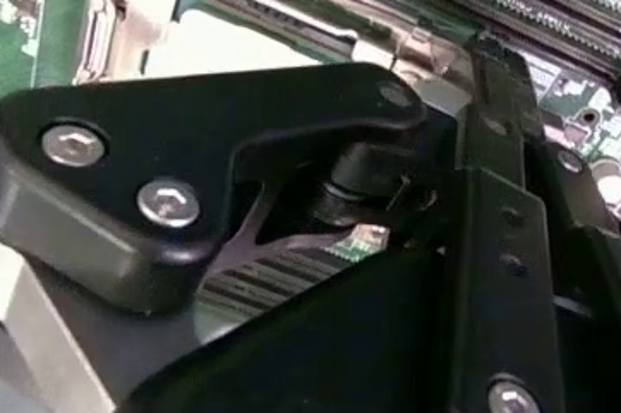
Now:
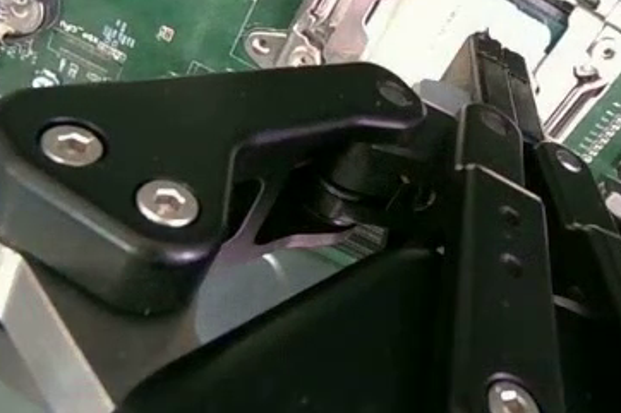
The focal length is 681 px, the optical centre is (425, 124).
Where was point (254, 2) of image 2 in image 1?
[35, 58]
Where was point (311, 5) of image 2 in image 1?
[82, 60]
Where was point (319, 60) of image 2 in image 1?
hidden
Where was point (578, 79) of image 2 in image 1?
hidden
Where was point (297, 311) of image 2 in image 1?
on the gripper
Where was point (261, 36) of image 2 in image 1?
hidden
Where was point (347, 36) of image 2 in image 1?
hidden
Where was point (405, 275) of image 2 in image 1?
on the gripper
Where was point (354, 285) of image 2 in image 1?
on the gripper
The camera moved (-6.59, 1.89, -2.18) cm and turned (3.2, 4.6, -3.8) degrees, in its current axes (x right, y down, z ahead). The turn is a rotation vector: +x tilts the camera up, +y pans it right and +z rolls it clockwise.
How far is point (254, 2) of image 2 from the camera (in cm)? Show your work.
Match in image 1: (35, 58)
Lens distortion: small
Corrected for the turn = (35, 58) rotated by (-3.2, -4.6, 3.8) degrees = (-35, 65)
Parallax in x = -35 - 254 = -289 px
Pixels from centre = -35 - 425 = -460 px
Depth = (focal length · move right - pixels from centre · move ahead) / parallax = (681 · (-6.59) - (-460) · (-2.18)) / (-289) = (-4487.79 - 1002.8) / (-289) = -5490.59 / (-289) = 19.0 cm
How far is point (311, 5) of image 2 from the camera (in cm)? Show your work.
Match in image 1: (82, 60)
Lens distortion: small
Corrected for the turn = (82, 60) rotated by (-3.2, -4.6, 3.8) degrees = (16, 71)
Parallax in x = 16 - 311 = -295 px
Pixels from centre = 16 - 425 = -409 px
Depth = (focal length · move right - pixels from centre · move ahead) / parallax = (681 · (-6.59) - (-409) · (-2.18)) / (-295) = (-4487.79 - 891.62) / (-295) = -5379.41 / (-295) = 18.2 cm
